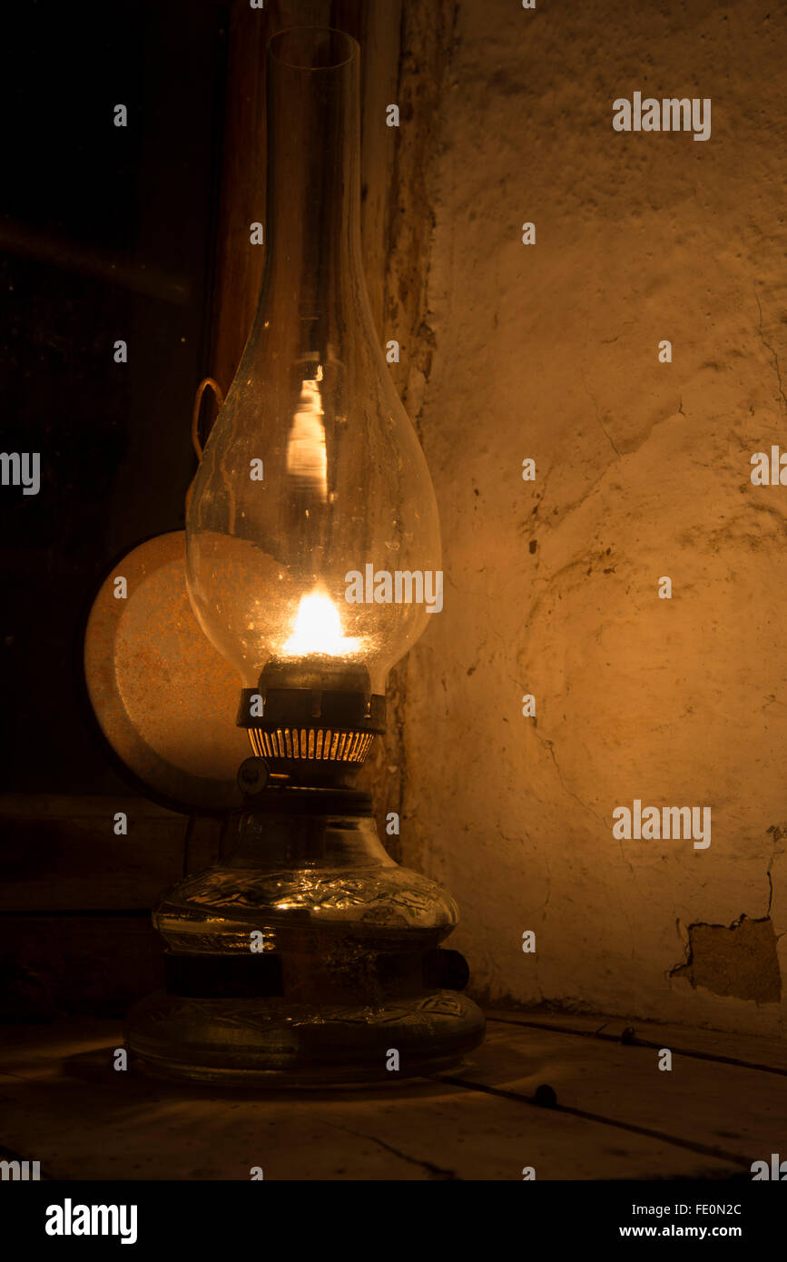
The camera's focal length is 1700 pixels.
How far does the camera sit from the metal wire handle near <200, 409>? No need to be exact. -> 73 centimeters or so.
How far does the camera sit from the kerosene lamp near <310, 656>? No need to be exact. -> 59 centimeters or so.
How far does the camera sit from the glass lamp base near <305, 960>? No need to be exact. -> 55 centimeters or so.
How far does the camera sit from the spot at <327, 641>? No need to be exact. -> 59 centimeters or so.
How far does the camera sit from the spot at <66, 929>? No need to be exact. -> 66 centimeters or so.
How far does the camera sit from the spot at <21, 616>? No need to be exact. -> 68 centimeters or so.
